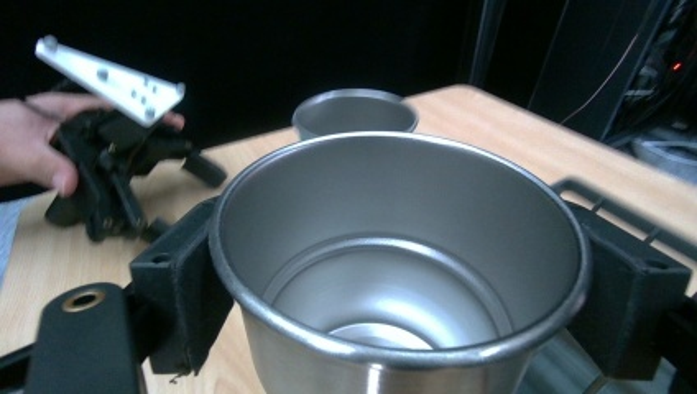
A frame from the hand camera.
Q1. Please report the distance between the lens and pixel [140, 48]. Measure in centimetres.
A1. 88.4

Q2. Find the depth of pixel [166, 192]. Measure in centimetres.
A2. 36.5

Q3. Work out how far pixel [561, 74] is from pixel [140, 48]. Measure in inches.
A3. 52.3

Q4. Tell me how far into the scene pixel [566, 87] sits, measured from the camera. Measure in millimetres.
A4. 1268

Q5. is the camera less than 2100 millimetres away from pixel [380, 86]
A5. yes

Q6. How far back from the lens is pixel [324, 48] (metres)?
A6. 1.158

